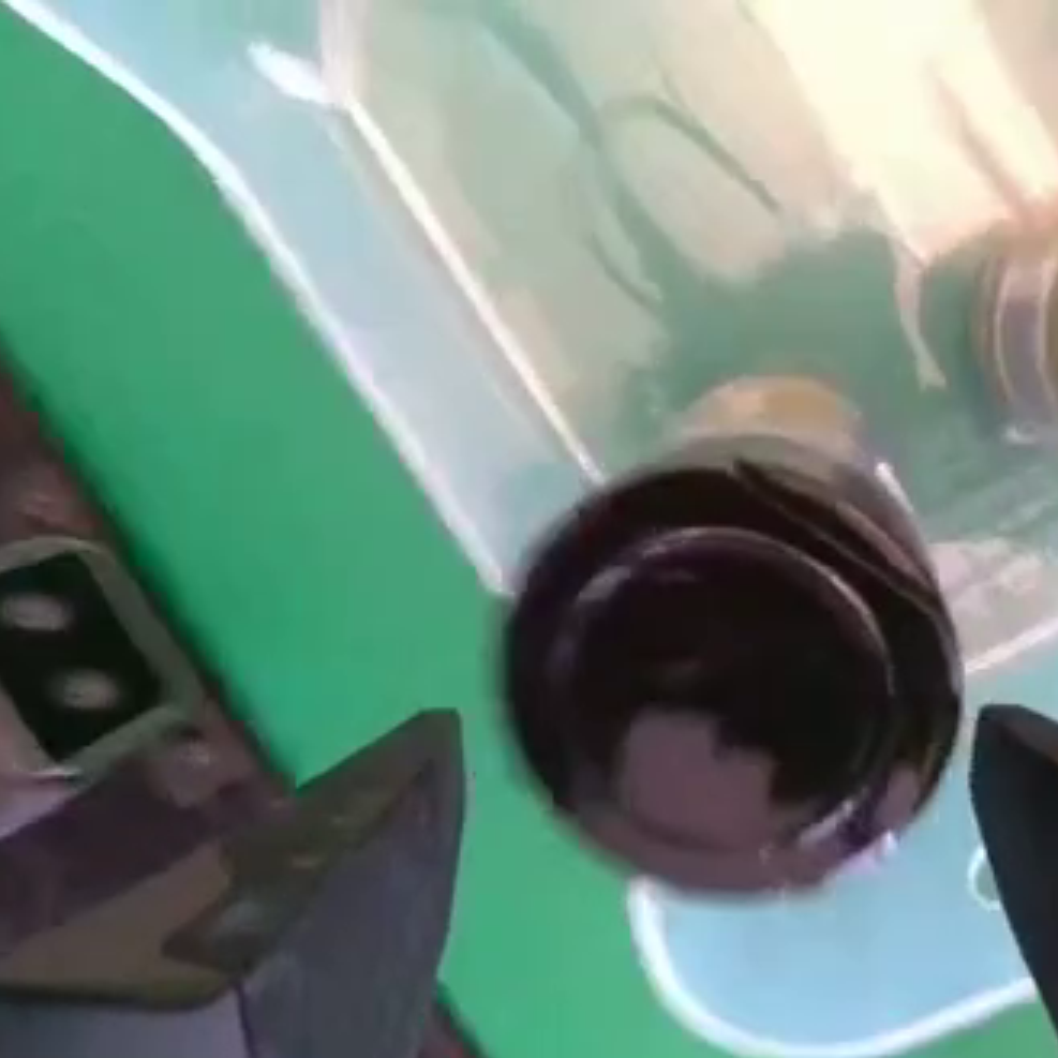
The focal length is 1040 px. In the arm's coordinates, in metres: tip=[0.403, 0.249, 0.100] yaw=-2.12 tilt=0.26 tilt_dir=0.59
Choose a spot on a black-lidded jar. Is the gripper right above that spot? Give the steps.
Black-lidded jar: pixel (728, 644)
Where the gripper would land: (725, 750)
Offset right in the picture ≈ 0.001 m
Offset up in the picture ≈ 0.014 m
Picture right, in the arm's axes = (cos(yaw), sin(yaw)) = (cos(-2.12), sin(-2.12)) = (-0.522, -0.853)
Picture up, in the arm's axes = (-sin(yaw), cos(yaw)) = (0.853, -0.522)
Move = offset right × picture right + offset up × picture up = 0.001 × (-0.522, -0.853) + 0.014 × (0.853, -0.522) = (0.011, -0.008) m
New position = tip + move = (0.403, 0.249) + (0.011, -0.008) = (0.414, 0.241) m
Length of the move = √(0.011² + (-0.008)²) = 0.014 m
Lined up (within 0.02 m)? 0.014 < 0.02, so yes
